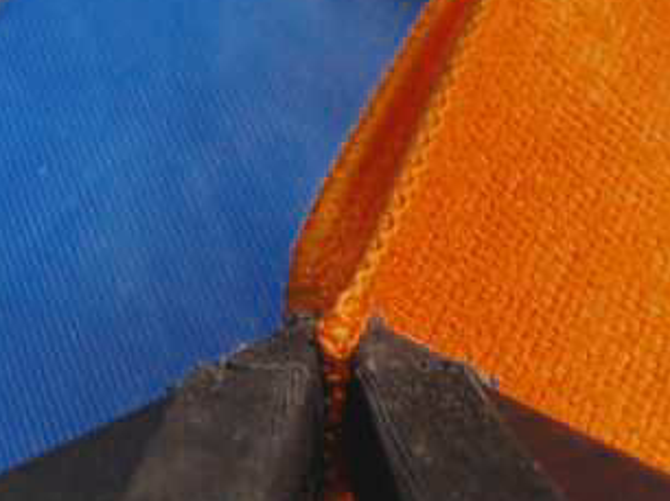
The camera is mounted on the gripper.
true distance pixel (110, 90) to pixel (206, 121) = 19 millimeters
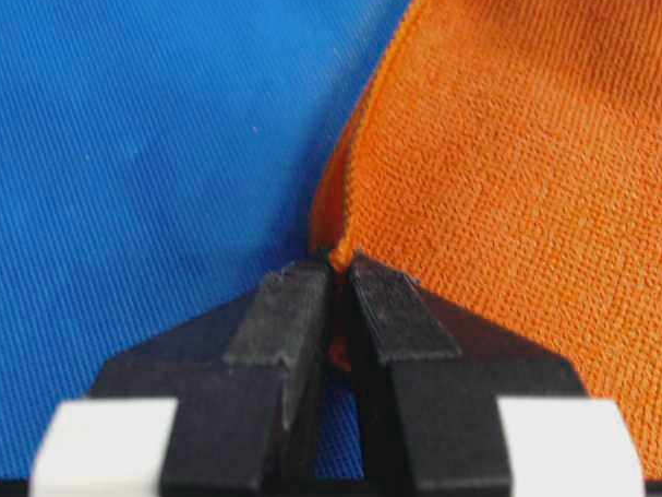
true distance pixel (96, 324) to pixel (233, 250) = 36 millimeters
